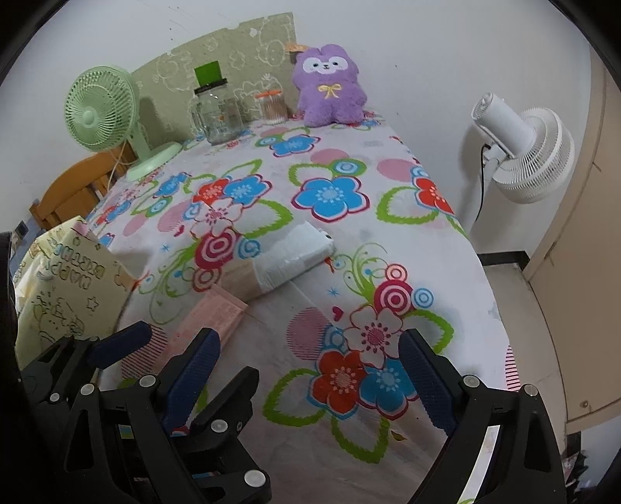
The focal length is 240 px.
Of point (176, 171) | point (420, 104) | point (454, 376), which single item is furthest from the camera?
point (420, 104)

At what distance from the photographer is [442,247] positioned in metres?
0.18

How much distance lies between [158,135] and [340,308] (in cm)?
72.7

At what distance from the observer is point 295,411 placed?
0.396 feet

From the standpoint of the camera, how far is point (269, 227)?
226mm

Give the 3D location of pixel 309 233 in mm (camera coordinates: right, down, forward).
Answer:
(1, -25, 182)

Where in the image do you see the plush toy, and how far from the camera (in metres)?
[330, 85], 0.360 metres

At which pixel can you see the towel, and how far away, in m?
(295,255), 0.176 m

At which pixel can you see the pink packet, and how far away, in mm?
(217, 318), 157 mm

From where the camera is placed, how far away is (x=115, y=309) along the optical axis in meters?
0.17

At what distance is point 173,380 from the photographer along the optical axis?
0.07 meters

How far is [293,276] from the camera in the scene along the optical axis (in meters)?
0.18

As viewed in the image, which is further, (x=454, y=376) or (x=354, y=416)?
(x=354, y=416)

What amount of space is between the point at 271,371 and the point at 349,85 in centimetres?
48.4

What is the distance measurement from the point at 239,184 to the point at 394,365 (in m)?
0.28

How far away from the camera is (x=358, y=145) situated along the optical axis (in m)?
0.33

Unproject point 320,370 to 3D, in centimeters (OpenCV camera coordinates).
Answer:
(0.7, 6.4, 13.5)

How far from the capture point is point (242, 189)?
286 mm

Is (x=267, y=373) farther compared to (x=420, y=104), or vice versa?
(x=420, y=104)

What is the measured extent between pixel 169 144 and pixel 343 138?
468mm
